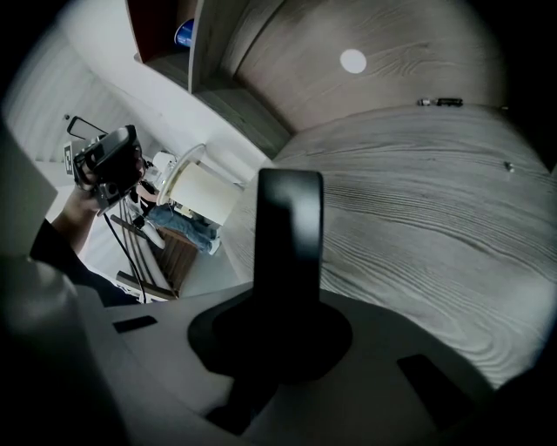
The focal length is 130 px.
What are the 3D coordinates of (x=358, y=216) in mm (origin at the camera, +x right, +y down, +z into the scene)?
(97, -3, 144)

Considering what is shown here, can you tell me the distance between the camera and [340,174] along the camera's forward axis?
0.193m

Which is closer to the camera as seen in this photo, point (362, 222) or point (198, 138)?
point (362, 222)

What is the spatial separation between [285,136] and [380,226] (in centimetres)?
44.4

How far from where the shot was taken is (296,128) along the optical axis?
0.398 m

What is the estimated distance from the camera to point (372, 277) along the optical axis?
0.105 metres

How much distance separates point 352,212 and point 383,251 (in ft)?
0.201

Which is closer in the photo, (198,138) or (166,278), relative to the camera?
(198,138)

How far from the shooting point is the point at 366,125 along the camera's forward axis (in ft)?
0.645

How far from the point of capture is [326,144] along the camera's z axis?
25.9cm

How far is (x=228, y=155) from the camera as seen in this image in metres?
1.075

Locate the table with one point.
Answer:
[419,192]

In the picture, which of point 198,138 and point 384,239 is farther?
point 198,138

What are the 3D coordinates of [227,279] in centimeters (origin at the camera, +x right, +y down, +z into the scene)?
(-52.3, 63.1, 125.3)

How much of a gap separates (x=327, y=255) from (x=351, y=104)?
332 mm

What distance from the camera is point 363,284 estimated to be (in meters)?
0.107

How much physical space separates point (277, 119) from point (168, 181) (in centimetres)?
64.6

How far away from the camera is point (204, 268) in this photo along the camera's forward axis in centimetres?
173.5
